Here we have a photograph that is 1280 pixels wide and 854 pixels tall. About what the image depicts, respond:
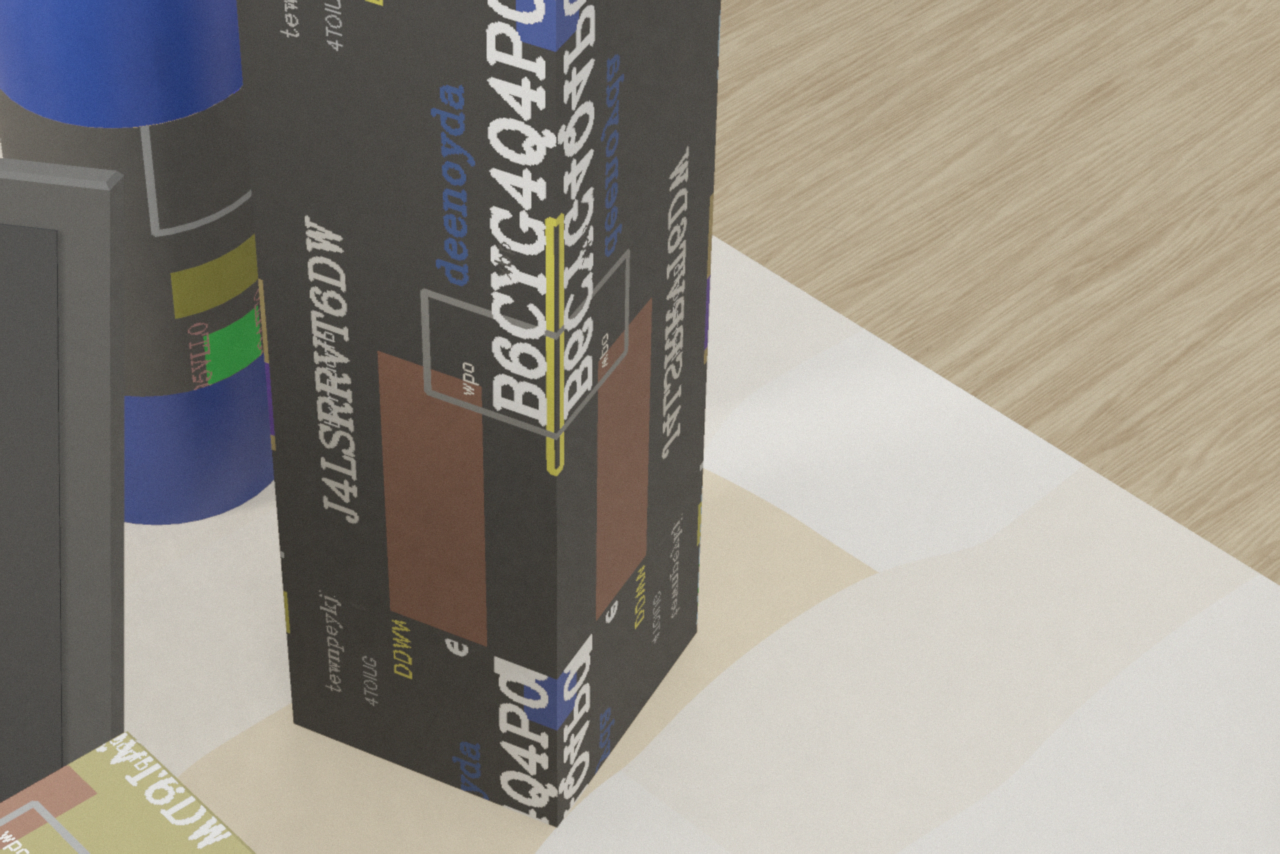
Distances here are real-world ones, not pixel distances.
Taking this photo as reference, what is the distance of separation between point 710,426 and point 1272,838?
17.9 centimetres

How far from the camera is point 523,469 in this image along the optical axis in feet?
2.041

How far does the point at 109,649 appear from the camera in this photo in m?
0.559

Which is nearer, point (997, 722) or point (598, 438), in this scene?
point (598, 438)

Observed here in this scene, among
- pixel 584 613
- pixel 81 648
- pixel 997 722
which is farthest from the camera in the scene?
pixel 997 722

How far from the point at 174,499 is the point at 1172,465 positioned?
136.1cm

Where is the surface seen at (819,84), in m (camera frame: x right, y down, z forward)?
(0.133, -0.253, 2.356)

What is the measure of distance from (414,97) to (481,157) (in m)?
0.016

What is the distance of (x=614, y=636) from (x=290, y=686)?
0.246ft

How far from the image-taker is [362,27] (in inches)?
22.55

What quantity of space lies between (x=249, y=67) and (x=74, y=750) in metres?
0.130

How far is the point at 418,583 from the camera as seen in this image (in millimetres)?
658

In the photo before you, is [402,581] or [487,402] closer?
[487,402]

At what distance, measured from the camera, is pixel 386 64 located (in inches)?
22.65

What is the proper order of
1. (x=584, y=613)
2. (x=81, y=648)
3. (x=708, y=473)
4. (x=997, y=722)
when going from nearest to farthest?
(x=81, y=648), (x=584, y=613), (x=997, y=722), (x=708, y=473)

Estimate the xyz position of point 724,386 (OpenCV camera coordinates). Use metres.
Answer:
(0.021, -0.010, 0.799)

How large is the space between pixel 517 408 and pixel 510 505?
2.6cm

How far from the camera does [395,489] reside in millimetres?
644

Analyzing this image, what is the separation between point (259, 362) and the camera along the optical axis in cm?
74.3

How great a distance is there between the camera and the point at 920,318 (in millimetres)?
2147

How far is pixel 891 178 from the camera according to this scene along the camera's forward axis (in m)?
2.268

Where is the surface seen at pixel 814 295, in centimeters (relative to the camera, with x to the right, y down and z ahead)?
(11.8, -8.9, 216.4)
